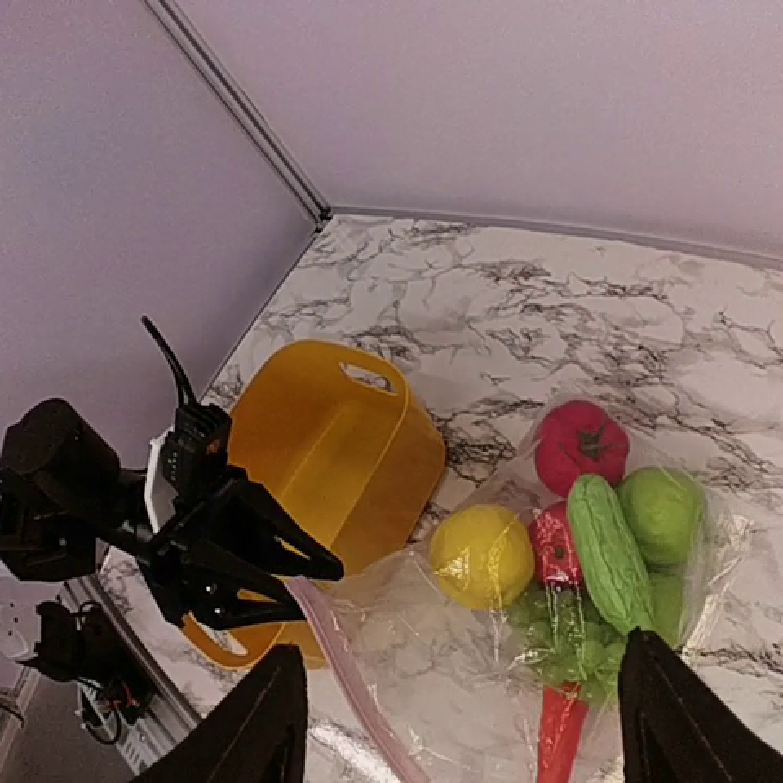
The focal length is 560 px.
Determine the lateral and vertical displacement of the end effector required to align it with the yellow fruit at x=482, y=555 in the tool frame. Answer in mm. right 21, down 182
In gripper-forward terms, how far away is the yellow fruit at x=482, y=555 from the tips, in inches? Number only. 9
